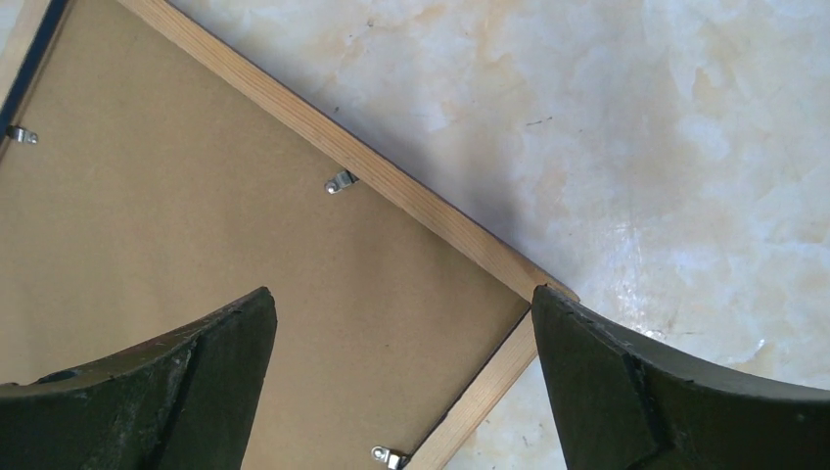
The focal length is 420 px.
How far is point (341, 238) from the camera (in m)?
0.227
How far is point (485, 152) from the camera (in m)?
0.212
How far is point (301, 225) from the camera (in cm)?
23.1
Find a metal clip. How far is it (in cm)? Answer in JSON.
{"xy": [344, 178], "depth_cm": 22.1}
